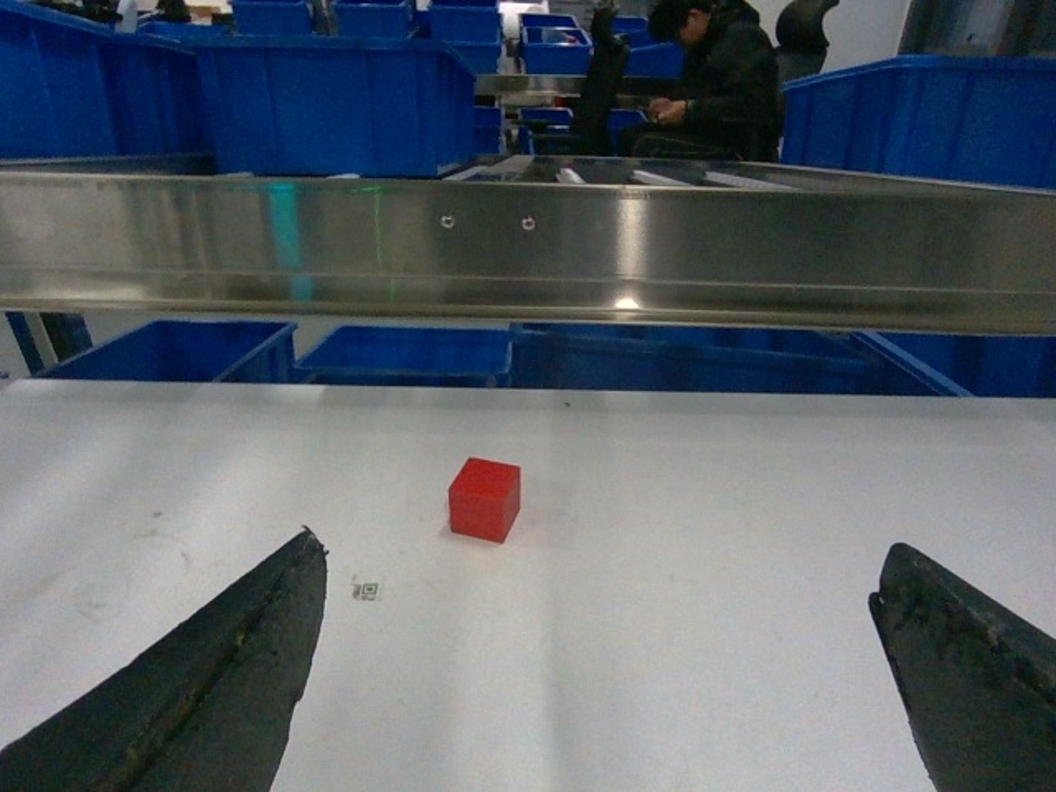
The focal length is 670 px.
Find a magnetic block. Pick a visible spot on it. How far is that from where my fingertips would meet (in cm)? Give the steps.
Where the fingertips would meet: at (604, 565), depth: about 10.1 cm
Magnetic block: at (485, 487), depth: about 39.5 cm
Ahead = object depth - fingertip depth = 39.5 - 10.1 = 29.4 cm
Right of the fingertips: about -4.4 cm
Down from the fingertips: about 2.0 cm
Total distance = sqrt(ahead^2 + right^2 + down^2) = sqrt(29.4^2 + (-4.4)^2 + 2.0^2) = 29.8 cm
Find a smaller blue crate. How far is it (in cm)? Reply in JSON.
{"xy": [360, 347], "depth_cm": 145.6}
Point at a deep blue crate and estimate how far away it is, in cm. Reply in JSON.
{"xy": [969, 119], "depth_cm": 87.1}
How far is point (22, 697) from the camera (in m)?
0.308
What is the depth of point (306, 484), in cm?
44.8
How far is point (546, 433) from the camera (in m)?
0.507
